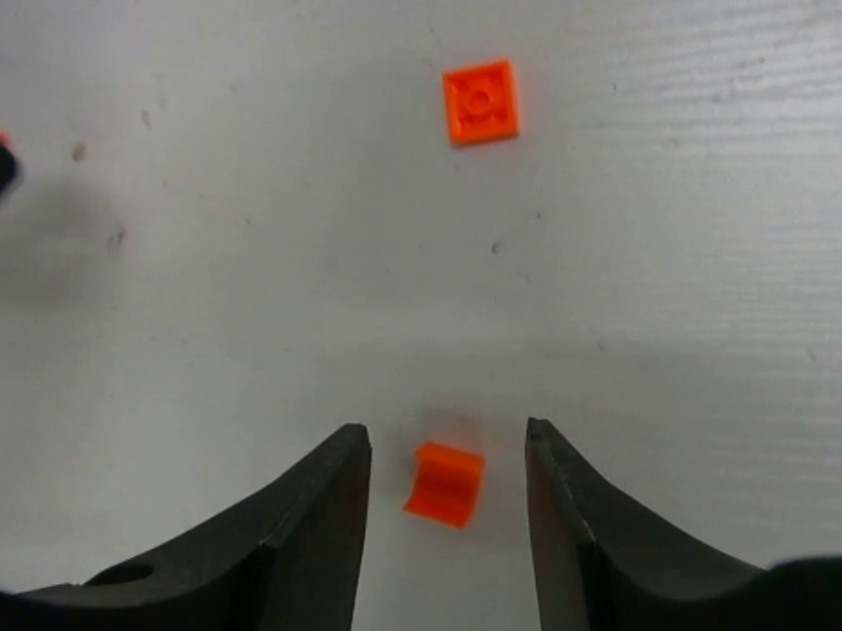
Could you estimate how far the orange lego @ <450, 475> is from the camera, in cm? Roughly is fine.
Looks like 17 cm.
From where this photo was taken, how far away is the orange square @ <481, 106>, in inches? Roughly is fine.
Roughly 6 in.
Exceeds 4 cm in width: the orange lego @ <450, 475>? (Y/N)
N
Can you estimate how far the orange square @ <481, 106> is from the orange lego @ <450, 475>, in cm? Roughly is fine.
It's about 9 cm.
